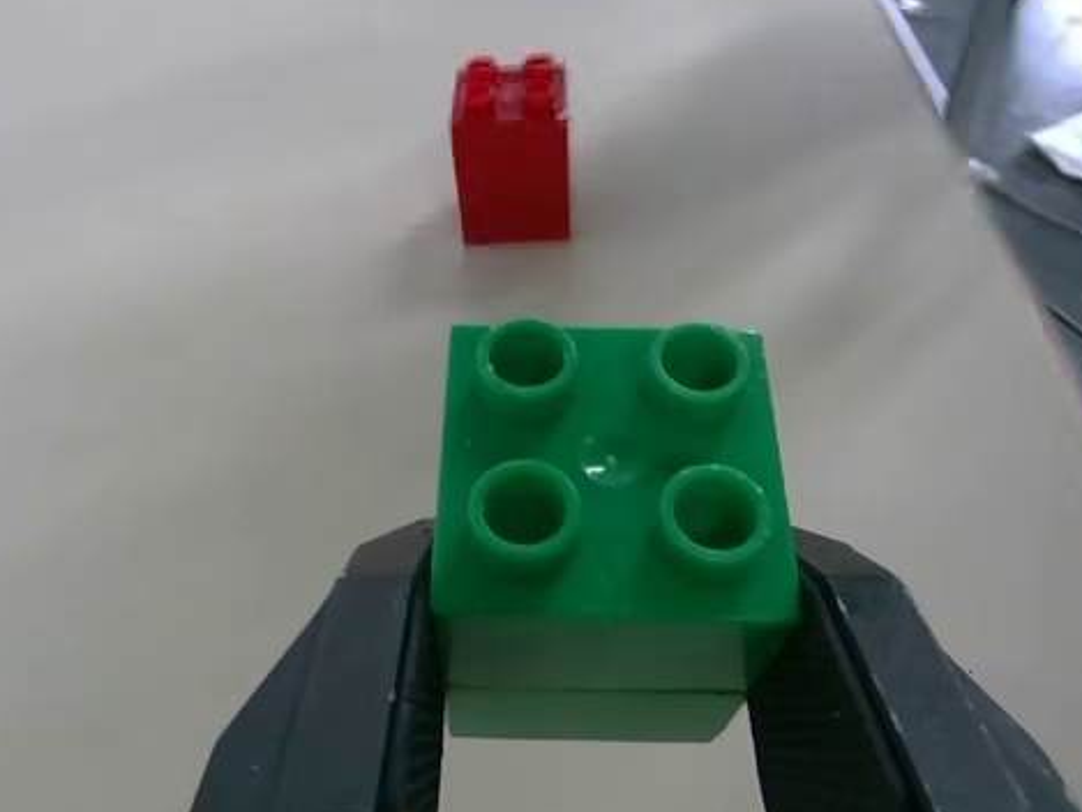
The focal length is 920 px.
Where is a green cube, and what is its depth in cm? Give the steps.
Pixel: (617, 499)
Opposite edges: (435, 526), (792, 536)
Apparent size = sqrt((792 - 435)^2 + (536 - 526)^2) = 357 px
Actual size: about 3.3 cm
Depth = focal length * actual size / apparent size = 920 * 3.3 / 357 = 8.5 cm
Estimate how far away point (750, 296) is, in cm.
26.0
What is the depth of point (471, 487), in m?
0.086
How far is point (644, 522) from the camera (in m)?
0.084
